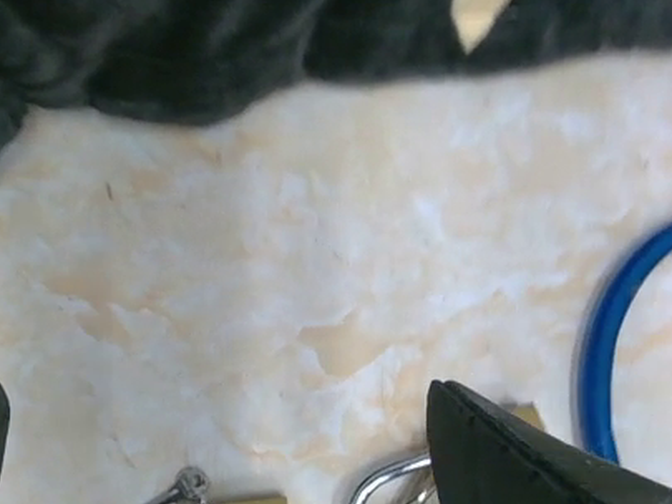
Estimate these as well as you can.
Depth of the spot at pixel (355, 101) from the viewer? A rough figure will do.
0.37 metres
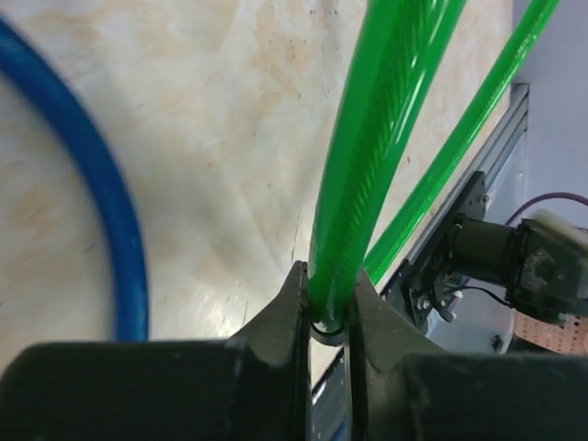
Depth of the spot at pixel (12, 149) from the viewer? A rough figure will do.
0.13 metres
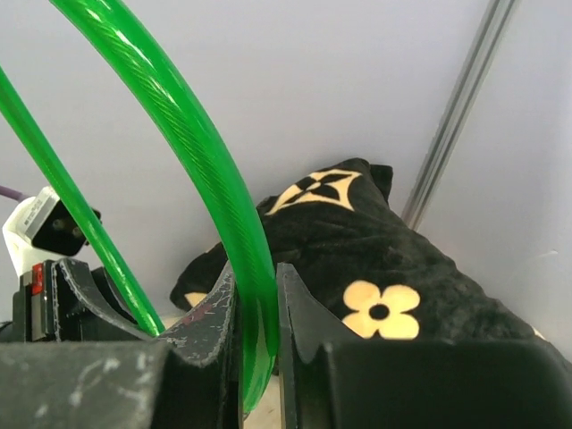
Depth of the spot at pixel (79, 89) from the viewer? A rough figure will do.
0.47 metres
